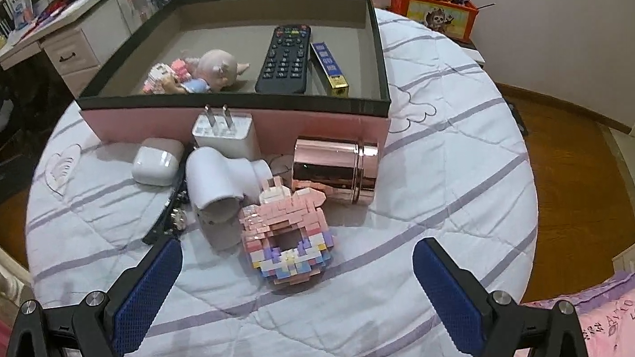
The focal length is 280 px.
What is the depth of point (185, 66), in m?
0.26
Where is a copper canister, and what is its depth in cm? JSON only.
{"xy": [334, 167], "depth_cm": 16.3}
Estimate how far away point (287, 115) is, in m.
0.18
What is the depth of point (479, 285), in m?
0.07
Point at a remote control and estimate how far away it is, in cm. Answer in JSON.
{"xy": [284, 67], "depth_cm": 24.7}
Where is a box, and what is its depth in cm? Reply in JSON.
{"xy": [451, 19], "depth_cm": 82.3}
